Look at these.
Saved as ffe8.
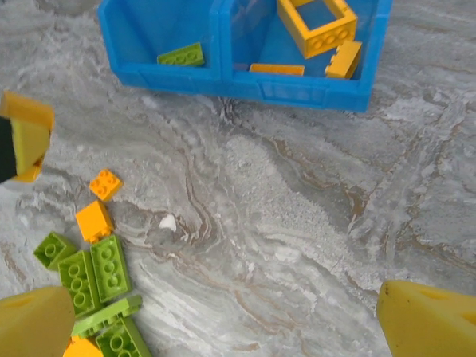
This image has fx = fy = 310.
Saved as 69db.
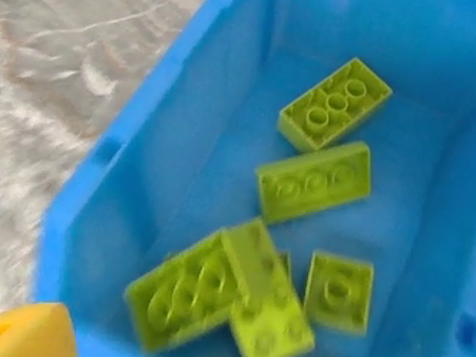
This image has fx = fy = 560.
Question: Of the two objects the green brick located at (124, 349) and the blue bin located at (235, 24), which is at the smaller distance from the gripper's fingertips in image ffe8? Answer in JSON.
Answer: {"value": "green brick"}

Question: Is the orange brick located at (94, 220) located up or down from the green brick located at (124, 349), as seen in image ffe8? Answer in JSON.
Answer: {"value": "up"}

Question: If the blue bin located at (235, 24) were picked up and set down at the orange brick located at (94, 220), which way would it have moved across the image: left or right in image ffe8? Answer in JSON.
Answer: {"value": "left"}

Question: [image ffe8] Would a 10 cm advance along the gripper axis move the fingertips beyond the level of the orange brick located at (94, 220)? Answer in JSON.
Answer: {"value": false}

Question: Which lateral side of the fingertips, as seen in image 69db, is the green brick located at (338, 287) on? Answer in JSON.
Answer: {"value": "right"}

